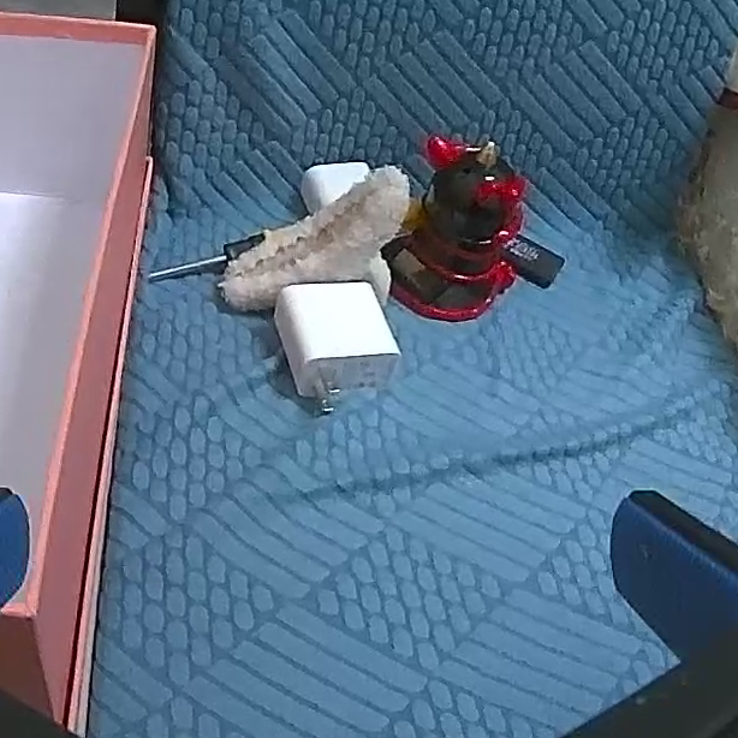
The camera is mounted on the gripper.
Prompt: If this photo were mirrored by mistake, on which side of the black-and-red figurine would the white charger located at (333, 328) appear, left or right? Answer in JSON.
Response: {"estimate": "right"}

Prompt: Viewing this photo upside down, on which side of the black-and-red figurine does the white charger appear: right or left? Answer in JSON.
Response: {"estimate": "right"}

